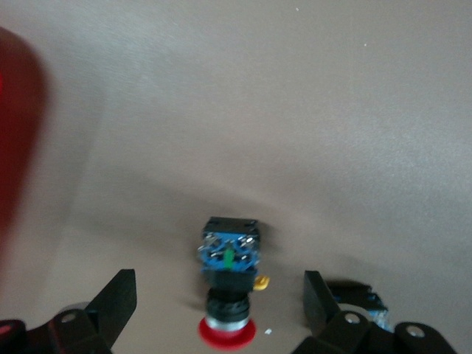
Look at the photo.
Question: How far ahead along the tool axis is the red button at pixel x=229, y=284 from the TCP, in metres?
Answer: 0.008

